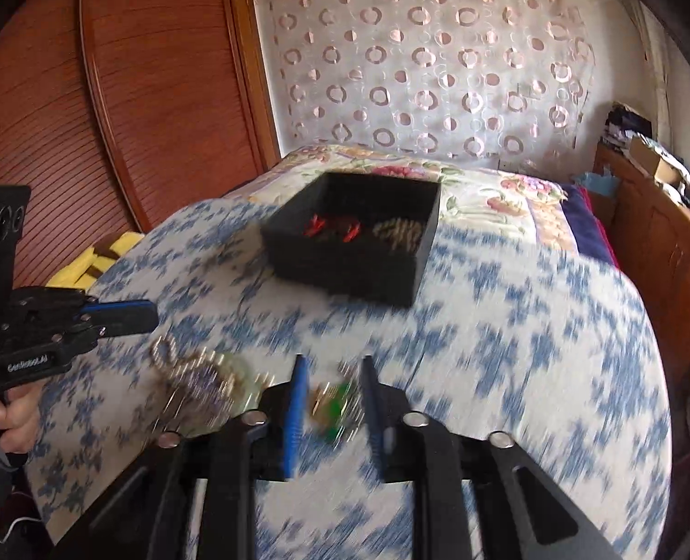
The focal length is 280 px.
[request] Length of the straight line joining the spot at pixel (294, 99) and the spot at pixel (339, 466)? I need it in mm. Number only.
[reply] 2355
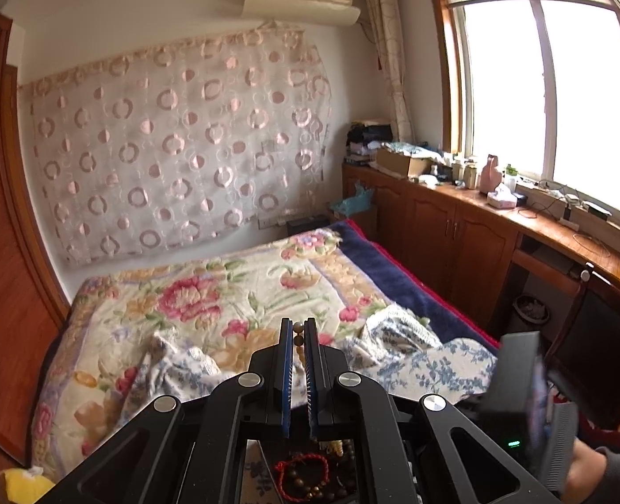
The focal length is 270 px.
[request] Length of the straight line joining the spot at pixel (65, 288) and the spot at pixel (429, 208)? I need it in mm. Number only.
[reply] 2693
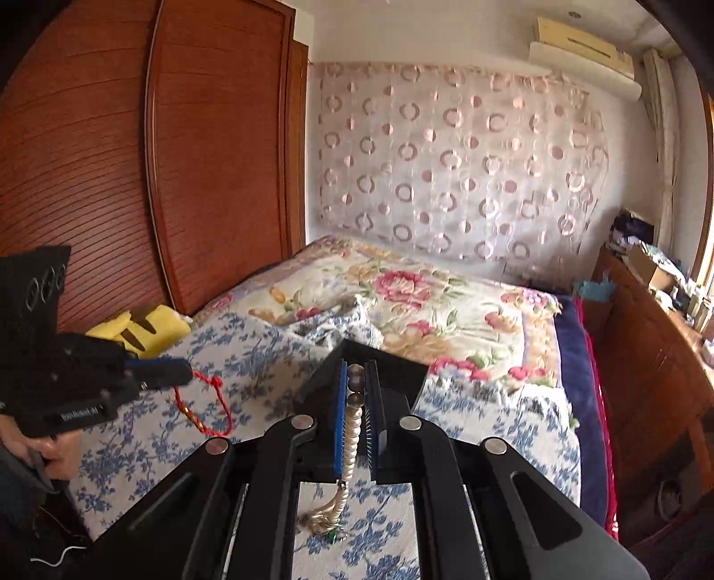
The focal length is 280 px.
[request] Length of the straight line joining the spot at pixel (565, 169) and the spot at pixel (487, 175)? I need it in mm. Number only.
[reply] 598
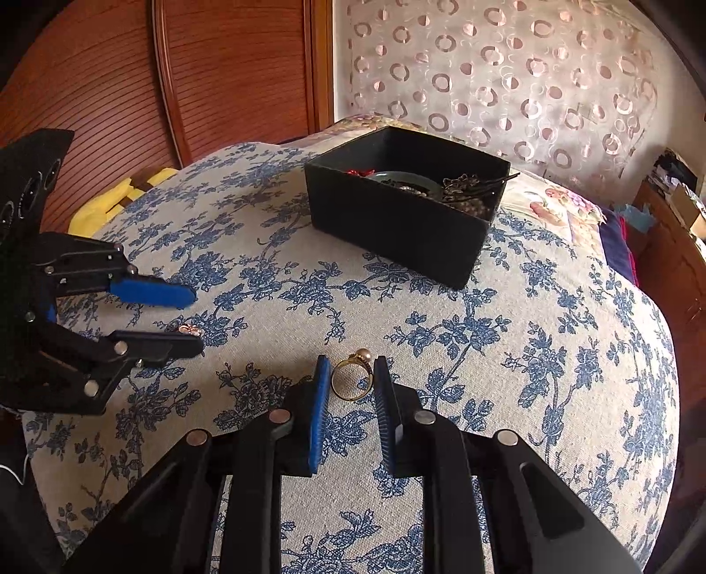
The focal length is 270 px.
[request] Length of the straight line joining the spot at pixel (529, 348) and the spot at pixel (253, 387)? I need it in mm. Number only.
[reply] 163
